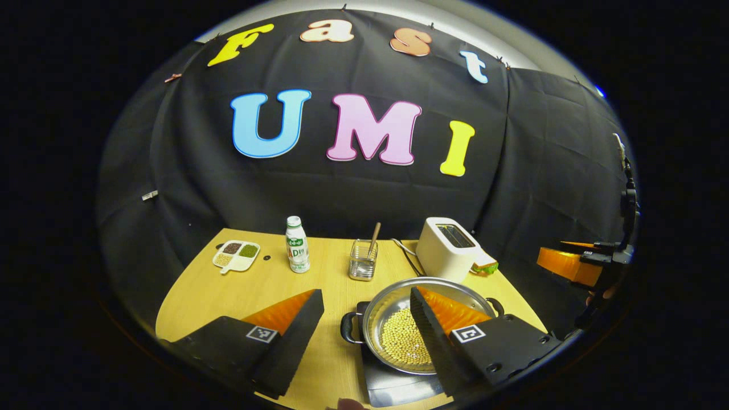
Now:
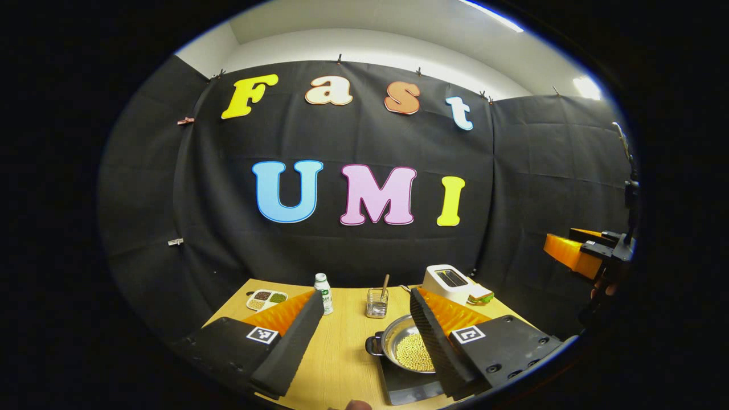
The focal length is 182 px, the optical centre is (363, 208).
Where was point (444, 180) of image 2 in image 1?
[452, 123]
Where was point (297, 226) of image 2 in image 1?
[275, 162]
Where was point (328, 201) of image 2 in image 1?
[314, 134]
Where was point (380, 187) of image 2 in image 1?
[378, 119]
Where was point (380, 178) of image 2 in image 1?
[378, 110]
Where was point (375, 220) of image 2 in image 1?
[368, 156]
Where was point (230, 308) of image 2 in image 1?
[198, 264]
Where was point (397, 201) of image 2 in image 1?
[397, 137]
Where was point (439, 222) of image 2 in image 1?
[443, 169]
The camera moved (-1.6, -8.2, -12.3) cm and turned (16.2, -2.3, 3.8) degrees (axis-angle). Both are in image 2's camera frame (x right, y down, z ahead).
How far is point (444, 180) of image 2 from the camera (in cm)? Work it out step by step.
In image 1: (452, 123)
Lens distortion: too large to triangulate
Estimated depth ≈ 84.3 cm
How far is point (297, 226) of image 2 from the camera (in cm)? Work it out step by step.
In image 1: (275, 162)
Lens distortion: too large to triangulate
Estimated depth ≈ 79.1 cm
